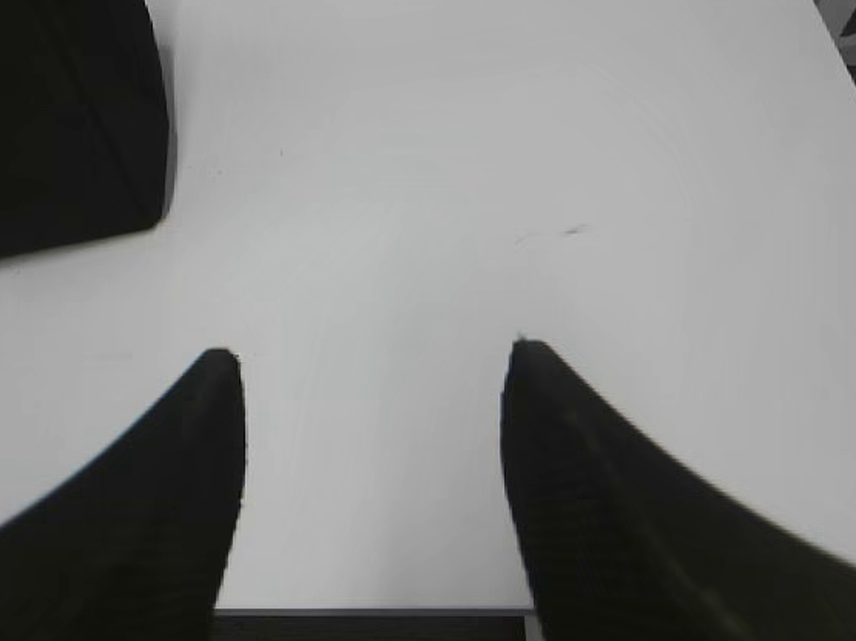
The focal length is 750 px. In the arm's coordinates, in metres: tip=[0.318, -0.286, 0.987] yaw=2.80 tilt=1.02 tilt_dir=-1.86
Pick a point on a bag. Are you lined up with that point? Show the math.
Bag: at (25, 91)
Going straight down, the gripper lands at: (407, 612)
Error right in the image ≈ -0.150 m
Error up in the image ≈ 0.186 m
Image right, in the arm's axes = (cos(yaw), sin(yaw)) = (cos(2.80), sin(2.80)) = (-0.942, 0.335)
Image up, in the arm's axes = (-sin(yaw), cos(yaw)) = (-0.335, -0.942)
Move = error right * image right + error up * image up = -0.150 * (-0.942, 0.335) + 0.186 * (-0.335, -0.942) = (0.079, -0.225) m
Target = tip + move = (0.318, -0.286) + (0.079, -0.225) = (0.397, -0.511) m
Distance to move = sqrt(0.079^2 + (-0.225)^2) = 0.238 m
Lined up (within 0.02 m)? 0.238 >= 0.02, so no
